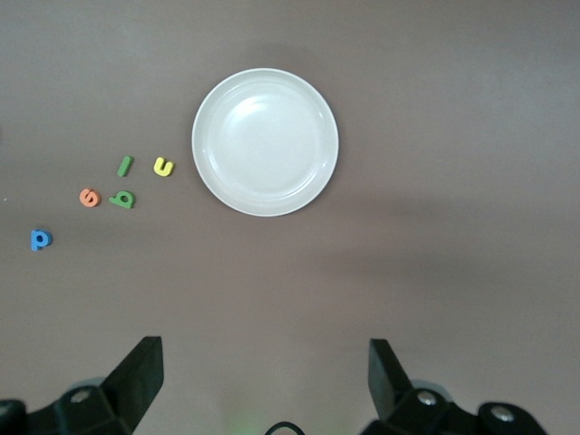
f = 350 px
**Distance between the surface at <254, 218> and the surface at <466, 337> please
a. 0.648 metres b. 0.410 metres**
b. 0.410 metres

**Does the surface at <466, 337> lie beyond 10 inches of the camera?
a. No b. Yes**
b. Yes

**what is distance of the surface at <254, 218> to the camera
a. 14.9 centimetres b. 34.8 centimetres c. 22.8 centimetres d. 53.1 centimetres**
d. 53.1 centimetres

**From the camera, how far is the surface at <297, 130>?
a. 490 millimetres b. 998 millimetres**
a. 490 millimetres

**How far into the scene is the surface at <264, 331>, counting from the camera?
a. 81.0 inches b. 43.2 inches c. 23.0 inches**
c. 23.0 inches

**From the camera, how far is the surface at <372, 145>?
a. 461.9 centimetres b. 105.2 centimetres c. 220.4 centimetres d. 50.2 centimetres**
d. 50.2 centimetres

